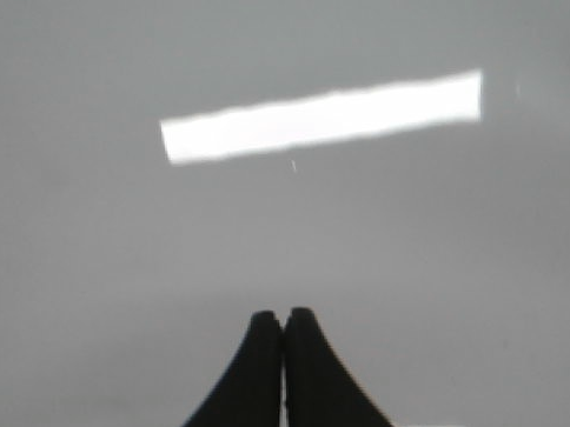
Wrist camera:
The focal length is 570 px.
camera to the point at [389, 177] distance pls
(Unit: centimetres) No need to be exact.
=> 24
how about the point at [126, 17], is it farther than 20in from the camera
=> nope
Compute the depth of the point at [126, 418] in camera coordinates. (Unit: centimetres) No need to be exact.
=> 22
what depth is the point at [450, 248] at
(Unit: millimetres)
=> 229
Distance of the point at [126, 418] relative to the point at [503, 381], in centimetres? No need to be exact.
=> 14
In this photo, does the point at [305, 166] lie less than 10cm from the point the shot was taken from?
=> nope
